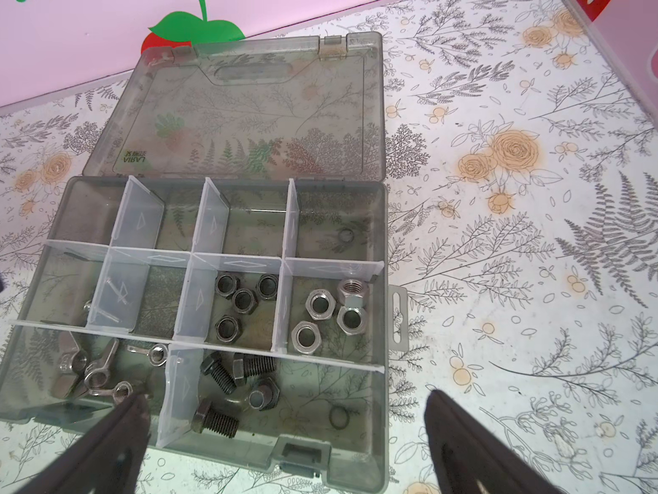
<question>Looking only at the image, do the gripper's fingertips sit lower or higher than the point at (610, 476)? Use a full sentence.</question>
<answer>In the image, the gripper's fingertips appear higher than the point at (610, 476).</answer>
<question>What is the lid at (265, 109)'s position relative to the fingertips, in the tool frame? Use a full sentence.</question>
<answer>The TCP reaches the lid at (265, 109) after a tool-frame translation of 0.029 m to the left, 0.075 m up and 0.300 m forward.</answer>
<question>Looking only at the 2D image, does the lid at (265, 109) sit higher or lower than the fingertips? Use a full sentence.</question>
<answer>The lid at (265, 109) is higher in the 2D image.</answer>
